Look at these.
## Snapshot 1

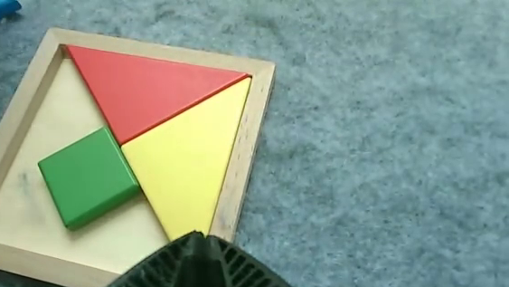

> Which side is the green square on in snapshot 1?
left
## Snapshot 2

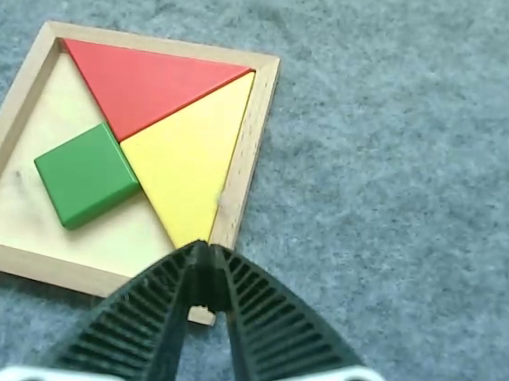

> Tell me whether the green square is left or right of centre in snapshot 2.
left
